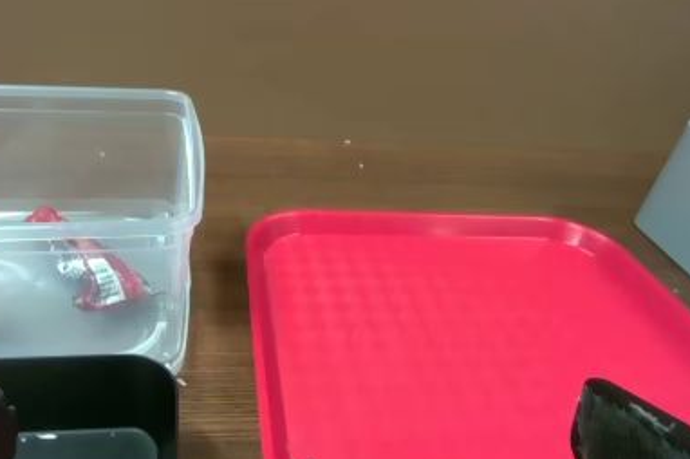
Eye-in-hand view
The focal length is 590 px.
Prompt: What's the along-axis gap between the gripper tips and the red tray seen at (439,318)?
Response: 240 mm

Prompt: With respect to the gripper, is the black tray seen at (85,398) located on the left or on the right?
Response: Left

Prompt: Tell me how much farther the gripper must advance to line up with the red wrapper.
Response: 181 mm

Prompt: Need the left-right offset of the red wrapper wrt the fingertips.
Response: Left by 92 mm

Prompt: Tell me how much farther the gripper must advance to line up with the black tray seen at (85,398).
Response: 138 mm

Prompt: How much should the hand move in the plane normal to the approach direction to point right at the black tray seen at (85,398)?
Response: Left by 99 mm, then down by 134 mm

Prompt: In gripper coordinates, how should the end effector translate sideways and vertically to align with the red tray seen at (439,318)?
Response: Right by 95 mm, then down by 164 mm

